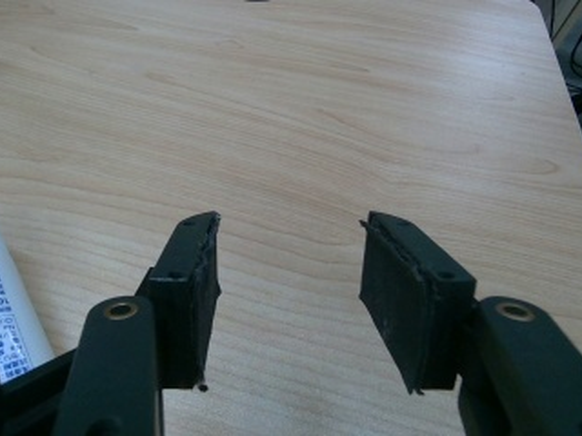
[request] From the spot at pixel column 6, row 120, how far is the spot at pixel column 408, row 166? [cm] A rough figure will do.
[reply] about 23 cm
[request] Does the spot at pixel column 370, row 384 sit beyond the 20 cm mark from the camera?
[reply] no
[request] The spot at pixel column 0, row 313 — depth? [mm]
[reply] about 118 mm
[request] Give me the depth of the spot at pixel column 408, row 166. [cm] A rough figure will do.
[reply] about 22 cm
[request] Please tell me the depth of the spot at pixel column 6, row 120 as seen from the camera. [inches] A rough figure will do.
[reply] about 8 in
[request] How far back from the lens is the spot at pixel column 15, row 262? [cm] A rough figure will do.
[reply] about 16 cm
